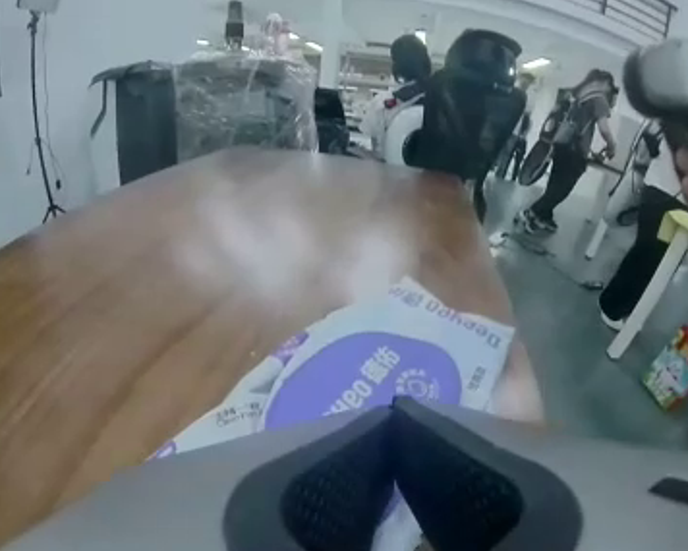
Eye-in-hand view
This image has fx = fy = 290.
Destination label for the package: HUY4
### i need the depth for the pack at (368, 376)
0.147 m or so.

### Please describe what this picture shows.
The picture shows a gripper over a wooden table with printed packaging lying on it, in a bright indoor workspace with people and equipment in the background.

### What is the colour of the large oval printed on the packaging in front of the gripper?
The large oval is purple.

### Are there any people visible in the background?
Yes, there are.

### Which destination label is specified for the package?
The specified destination label is HUY4.

